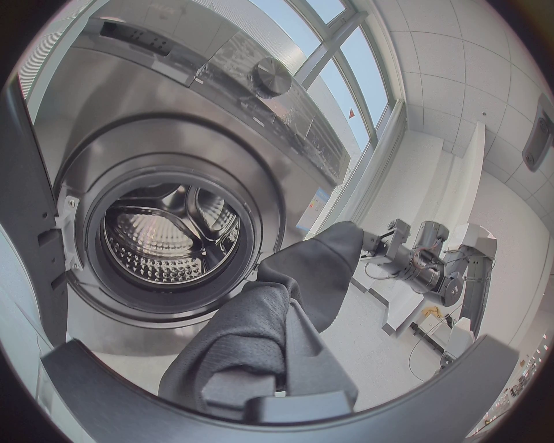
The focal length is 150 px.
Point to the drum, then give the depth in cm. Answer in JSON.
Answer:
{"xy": [167, 236], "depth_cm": 46.8}

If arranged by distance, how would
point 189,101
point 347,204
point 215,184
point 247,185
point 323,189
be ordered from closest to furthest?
point 189,101
point 215,184
point 247,185
point 323,189
point 347,204

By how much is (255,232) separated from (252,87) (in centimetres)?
25.1

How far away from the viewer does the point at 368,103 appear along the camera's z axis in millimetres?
1345

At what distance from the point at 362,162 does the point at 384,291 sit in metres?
1.990

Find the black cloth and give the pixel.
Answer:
(254, 334)

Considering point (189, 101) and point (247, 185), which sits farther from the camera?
point (247, 185)

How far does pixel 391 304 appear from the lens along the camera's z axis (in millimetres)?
1594

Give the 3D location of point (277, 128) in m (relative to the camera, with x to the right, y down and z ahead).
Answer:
(0.001, -0.146, 0.211)

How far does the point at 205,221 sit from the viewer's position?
0.544m

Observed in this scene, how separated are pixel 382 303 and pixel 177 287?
8.803 feet

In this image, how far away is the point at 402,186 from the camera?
185.2 cm

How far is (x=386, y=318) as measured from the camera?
1327 millimetres

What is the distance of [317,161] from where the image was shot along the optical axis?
0.292 metres

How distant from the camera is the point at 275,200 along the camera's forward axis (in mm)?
294

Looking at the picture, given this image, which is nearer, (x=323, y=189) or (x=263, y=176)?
(x=263, y=176)

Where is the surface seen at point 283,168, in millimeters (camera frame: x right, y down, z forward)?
(12, -94, 261)

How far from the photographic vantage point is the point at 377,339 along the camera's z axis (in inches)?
39.27

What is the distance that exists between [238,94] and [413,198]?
2625 millimetres
